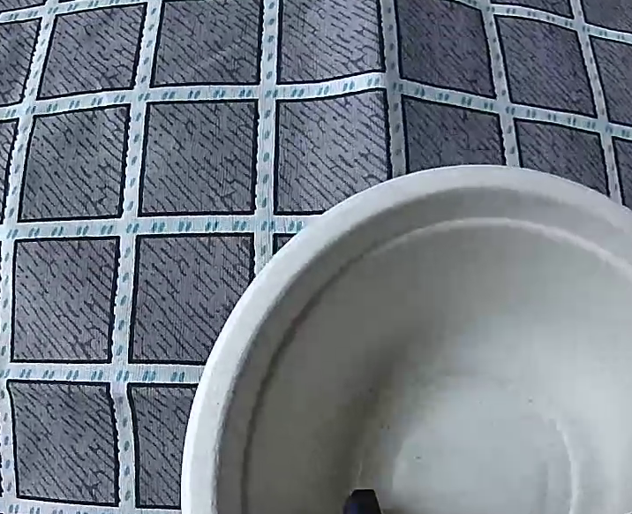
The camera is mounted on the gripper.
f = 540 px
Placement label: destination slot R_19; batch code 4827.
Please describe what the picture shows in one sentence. The picture shows a white bowl, partly out of frame, resting on a grey checked cloth with pale bands, with a small dark object visible at the bottom edge.
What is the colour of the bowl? The bowl is white.
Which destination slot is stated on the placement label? The stated destination slot is R_19.
If I'm looking through this camera, how far away is the checked cloth at pixel (205, 33)? I'd say 17.3 cm.
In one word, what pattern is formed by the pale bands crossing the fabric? Checked
